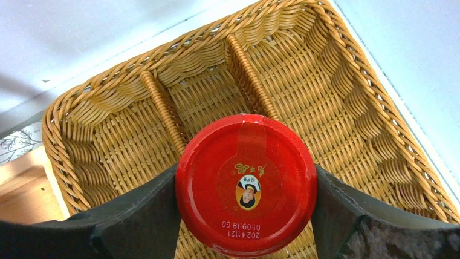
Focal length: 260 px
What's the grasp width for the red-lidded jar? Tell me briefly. Roughly 6.4 cm.
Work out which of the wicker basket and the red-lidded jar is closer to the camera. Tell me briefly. The red-lidded jar sits closer.
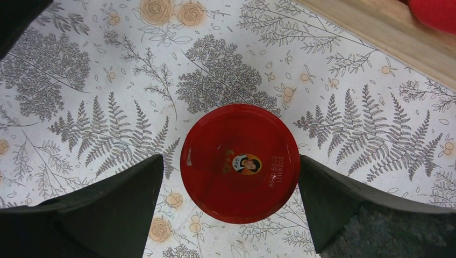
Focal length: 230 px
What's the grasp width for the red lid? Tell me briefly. Roughly 6.4 cm.
